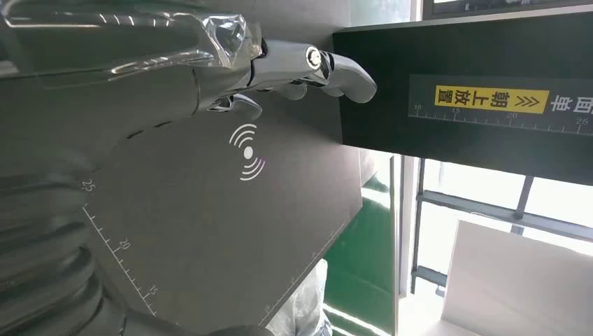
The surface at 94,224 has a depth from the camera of 18.3 cm.
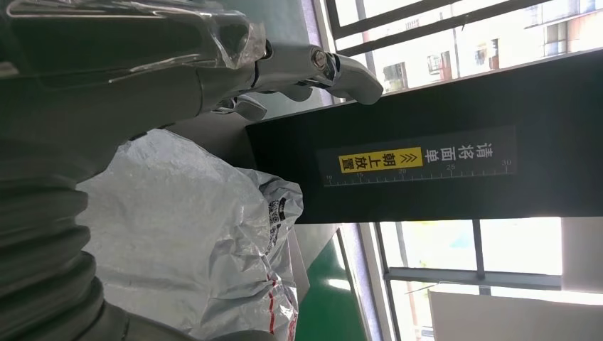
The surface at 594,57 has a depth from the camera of 23.4 cm.
